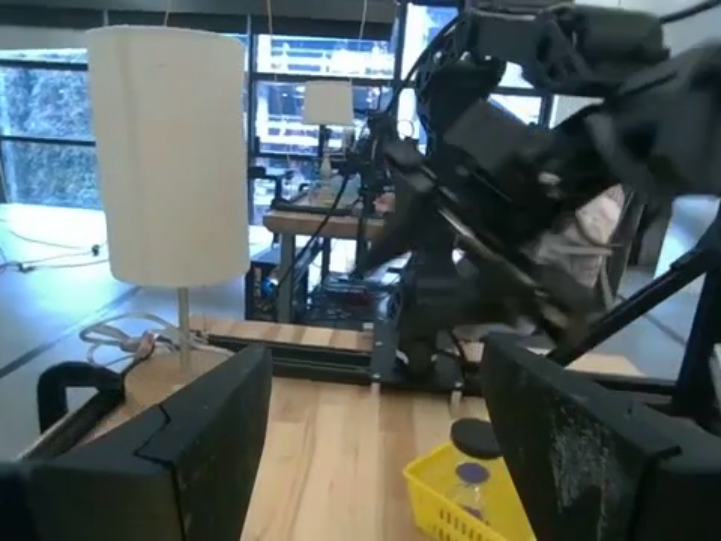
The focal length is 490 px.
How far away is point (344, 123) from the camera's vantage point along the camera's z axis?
2704 millimetres

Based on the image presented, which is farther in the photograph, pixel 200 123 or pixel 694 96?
pixel 200 123

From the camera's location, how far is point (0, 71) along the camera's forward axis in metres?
4.260

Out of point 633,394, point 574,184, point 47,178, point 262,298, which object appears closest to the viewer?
point 574,184

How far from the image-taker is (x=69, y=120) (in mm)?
4381

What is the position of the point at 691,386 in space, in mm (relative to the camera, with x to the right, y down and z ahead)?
(426, 150, 640)

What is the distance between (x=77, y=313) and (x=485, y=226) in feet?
10.661

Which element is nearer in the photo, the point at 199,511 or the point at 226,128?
the point at 199,511

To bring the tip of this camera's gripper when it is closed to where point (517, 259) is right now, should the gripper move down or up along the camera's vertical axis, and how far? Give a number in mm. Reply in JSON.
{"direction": "up", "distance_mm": 27}

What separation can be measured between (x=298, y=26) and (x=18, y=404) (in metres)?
3.167

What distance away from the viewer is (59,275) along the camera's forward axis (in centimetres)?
360.6

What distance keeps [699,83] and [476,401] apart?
18.95 inches

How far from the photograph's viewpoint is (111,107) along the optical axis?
0.435 m

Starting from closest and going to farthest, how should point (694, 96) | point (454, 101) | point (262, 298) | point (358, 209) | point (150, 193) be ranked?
1. point (694, 96)
2. point (150, 193)
3. point (454, 101)
4. point (358, 209)
5. point (262, 298)

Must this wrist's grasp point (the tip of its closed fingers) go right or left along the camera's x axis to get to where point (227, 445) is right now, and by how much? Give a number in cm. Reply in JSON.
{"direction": "left", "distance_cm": 2.5}

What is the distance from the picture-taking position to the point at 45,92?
431.4cm

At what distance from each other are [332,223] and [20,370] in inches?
67.03

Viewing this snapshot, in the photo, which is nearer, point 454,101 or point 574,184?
point 574,184

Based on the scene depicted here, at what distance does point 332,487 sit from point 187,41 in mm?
436

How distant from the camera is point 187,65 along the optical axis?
0.434 meters

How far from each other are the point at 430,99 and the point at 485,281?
0.302 m

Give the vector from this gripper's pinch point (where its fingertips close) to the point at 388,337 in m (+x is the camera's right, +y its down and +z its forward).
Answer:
(0.037, 0.084, 0.652)

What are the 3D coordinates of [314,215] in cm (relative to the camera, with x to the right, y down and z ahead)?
(-19.5, -23.0, 204.5)

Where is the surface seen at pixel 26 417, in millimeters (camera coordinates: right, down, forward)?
(-1368, 599, 1904)

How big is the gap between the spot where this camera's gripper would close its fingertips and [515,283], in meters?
0.200

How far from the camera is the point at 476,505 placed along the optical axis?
407mm

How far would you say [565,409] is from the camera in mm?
76
